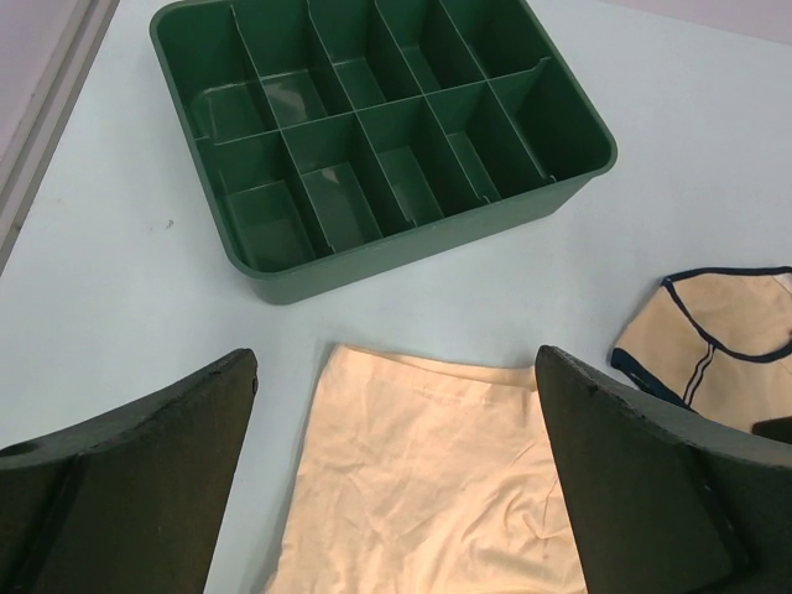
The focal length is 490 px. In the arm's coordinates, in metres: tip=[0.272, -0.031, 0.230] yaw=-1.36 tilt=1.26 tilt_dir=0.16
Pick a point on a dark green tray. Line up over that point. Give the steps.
Dark green tray: pixel (292, 129)
Spot straight below the gripper: (348, 431)
Error right in the picture: about -0.052 m
Error up in the picture: about 0.212 m
Picture right, in the arm's axes = (cos(yaw), sin(yaw)) = (cos(-1.36), sin(-1.36)) = (0.209, -0.978)
Picture up, in the arm's axes = (-sin(yaw), cos(yaw)) = (0.978, 0.209)
Move = error right * picture right + error up * picture up = -0.052 * (0.209, -0.978) + 0.212 * (0.978, 0.209) = (0.196, 0.095) m
Target = tip + move = (0.272, -0.031) + (0.196, 0.095) = (0.468, 0.064) m
Distance to move = sqrt(0.196^2 + 0.095^2) = 0.218 m
Lined up already (within 0.02 m)? 0.218 >= 0.02, so no
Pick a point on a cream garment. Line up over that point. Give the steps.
Cream garment: pixel (427, 489)
Spot straight below the gripper: (348, 431)
Error right in the picture: about 0.058 m
Error up in the picture: about -0.040 m
Picture right, in the arm's axes = (cos(yaw), sin(yaw)) = (cos(-1.36), sin(-1.36)) = (0.209, -0.978)
Picture up, in the arm's axes = (-sin(yaw), cos(yaw)) = (0.978, 0.209)
Move = error right * picture right + error up * picture up = 0.058 * (0.209, -0.978) + (-0.040) * (0.978, 0.209) = (-0.027, -0.065) m
Target = tip + move = (0.272, -0.031) + (-0.027, -0.065) = (0.245, -0.096) m
Distance to move = sqrt((-0.027)^2 + (-0.065)^2) = 0.070 m
Lined up already (within 0.02 m)? 0.070 >= 0.02, so no
